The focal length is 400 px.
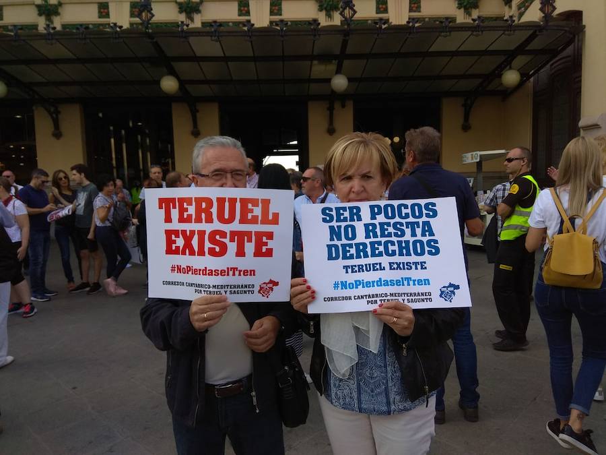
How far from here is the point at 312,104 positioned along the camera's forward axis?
1234cm

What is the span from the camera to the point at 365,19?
11.2 meters

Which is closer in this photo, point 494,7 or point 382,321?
point 382,321

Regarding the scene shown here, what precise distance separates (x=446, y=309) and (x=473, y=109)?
12530 mm

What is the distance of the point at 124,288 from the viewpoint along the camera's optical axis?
6930 millimetres

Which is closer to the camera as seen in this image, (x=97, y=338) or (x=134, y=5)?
(x=97, y=338)

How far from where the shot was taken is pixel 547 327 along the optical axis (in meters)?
2.64

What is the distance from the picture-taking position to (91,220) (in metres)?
6.59

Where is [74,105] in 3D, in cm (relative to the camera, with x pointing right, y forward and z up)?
(-689, 1209, 367)

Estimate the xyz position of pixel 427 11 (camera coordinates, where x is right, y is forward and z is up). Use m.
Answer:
(3.47, 11.21, 6.02)

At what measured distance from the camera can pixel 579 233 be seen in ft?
7.79

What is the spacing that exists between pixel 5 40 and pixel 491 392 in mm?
10828

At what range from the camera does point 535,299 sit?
268 centimetres

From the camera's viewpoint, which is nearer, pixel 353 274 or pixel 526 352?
pixel 353 274

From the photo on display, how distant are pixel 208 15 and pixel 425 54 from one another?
6102 millimetres

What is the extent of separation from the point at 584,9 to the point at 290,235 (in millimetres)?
10610

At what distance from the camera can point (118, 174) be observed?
1338cm

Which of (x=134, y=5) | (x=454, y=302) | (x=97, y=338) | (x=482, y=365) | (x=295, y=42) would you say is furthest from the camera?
(x=134, y=5)

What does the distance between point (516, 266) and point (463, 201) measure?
165 centimetres

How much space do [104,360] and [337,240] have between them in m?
3.58

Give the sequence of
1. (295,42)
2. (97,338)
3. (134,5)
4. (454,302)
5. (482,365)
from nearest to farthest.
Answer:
(454,302)
(482,365)
(97,338)
(295,42)
(134,5)

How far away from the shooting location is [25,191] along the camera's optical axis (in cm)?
639

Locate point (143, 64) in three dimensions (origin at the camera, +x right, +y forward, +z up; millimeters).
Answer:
(-3913, 9859, 4004)
